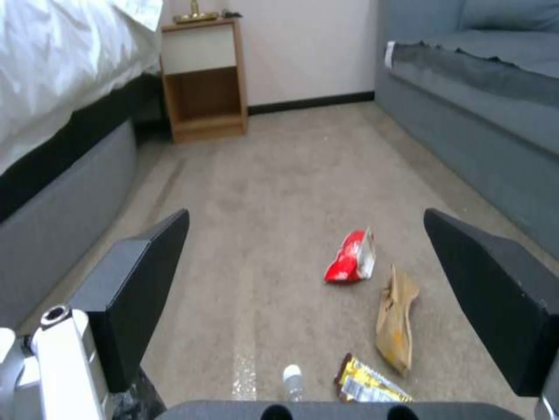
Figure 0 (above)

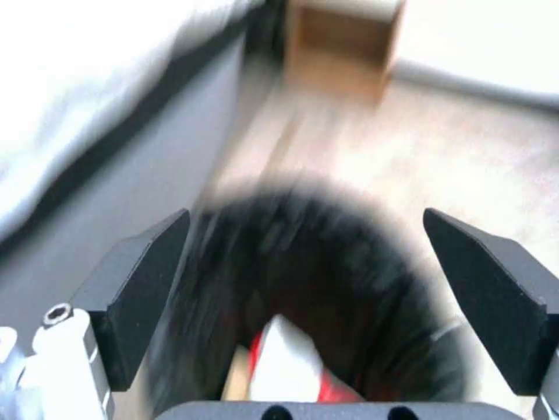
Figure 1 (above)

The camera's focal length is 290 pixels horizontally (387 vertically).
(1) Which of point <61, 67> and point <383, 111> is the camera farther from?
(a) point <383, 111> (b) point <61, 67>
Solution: a
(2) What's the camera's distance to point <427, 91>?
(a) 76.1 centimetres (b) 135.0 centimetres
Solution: b
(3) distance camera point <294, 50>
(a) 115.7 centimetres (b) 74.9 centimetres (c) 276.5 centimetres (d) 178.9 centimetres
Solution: a
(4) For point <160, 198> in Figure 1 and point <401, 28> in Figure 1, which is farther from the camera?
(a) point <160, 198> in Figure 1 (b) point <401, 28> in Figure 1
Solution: b
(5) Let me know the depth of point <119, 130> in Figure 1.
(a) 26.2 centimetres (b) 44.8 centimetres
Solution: b
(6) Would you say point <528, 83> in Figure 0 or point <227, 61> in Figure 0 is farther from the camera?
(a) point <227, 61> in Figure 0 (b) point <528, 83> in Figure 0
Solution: a
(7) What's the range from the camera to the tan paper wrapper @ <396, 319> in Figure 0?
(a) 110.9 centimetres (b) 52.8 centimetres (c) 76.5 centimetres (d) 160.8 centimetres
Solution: b
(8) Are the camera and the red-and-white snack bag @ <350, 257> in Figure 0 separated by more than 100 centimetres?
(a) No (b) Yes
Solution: a
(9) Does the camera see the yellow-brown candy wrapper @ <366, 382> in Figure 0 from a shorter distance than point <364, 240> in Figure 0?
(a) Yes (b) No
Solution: a
